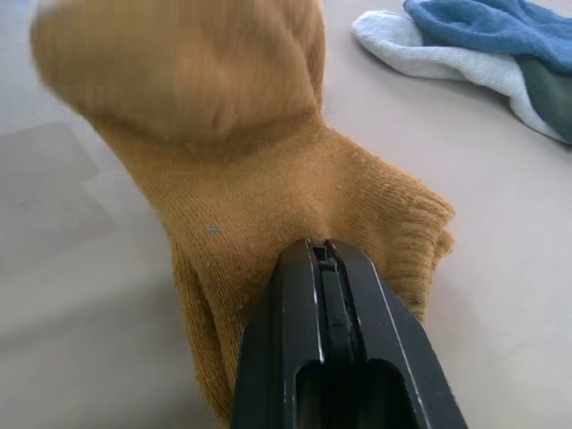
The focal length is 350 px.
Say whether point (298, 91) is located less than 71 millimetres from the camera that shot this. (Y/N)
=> N
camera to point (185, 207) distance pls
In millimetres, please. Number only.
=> 95
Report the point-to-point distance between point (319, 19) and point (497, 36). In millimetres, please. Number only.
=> 133
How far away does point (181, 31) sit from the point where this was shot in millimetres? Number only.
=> 83
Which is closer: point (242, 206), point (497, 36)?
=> point (242, 206)
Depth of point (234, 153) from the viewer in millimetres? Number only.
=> 111
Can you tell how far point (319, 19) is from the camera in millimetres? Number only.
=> 119
